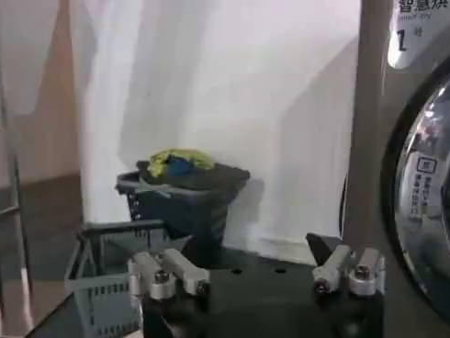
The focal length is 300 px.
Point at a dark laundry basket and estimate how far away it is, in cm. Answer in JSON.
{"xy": [186, 199], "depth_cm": 110.5}
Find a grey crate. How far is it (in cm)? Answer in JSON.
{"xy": [133, 233], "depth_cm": 117.0}
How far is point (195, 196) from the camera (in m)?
1.093
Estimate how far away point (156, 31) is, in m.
1.422
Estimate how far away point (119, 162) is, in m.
1.641
